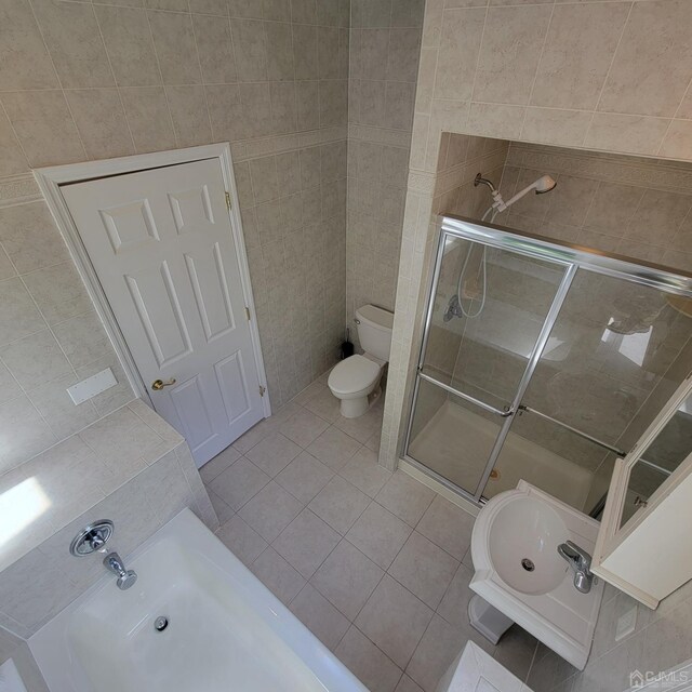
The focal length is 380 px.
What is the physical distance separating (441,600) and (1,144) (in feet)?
8.85

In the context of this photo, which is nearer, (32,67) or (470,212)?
(32,67)

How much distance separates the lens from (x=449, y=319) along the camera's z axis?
2145 mm

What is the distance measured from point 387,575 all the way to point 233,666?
0.85m

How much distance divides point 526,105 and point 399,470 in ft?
7.12

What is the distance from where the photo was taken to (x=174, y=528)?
74.5 inches

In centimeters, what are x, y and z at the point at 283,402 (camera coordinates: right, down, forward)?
(-51, 46, 307)

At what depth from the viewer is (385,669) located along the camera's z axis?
176cm

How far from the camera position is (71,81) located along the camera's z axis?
1.31m

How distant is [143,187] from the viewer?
1625mm

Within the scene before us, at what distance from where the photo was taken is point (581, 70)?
1.12 metres

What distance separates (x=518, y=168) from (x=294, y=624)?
8.47ft

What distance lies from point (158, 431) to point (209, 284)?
2.67 feet

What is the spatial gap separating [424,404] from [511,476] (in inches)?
28.4

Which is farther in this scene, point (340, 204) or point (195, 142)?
point (340, 204)

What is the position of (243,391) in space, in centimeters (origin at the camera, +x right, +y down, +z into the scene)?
(-72, 33, 266)

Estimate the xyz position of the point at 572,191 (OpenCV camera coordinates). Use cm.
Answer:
(125, -85, 207)

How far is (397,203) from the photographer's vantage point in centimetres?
253

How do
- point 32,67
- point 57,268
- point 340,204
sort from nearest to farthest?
point 32,67 < point 57,268 < point 340,204

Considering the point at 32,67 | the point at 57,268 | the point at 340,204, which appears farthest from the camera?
the point at 340,204

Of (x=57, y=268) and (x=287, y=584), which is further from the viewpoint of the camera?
(x=287, y=584)

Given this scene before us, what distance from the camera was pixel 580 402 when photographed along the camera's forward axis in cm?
212

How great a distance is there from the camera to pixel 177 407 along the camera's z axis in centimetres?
222
